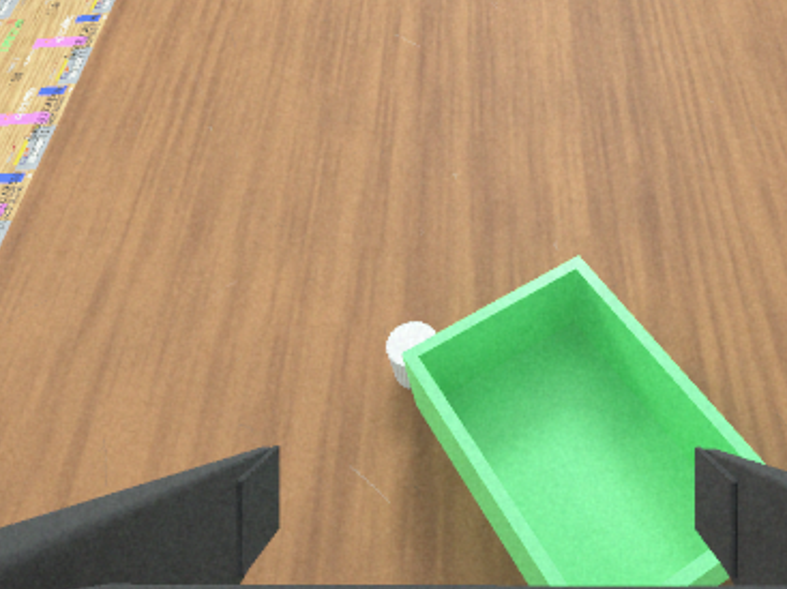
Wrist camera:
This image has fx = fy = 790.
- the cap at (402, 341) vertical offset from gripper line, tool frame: 0.019 metres up.
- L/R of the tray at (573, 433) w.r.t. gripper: Right.
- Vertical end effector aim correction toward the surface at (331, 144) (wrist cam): Up.
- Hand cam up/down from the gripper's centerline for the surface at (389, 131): Up.
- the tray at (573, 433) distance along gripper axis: 0.091 metres.
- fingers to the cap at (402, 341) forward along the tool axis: 0.101 metres.
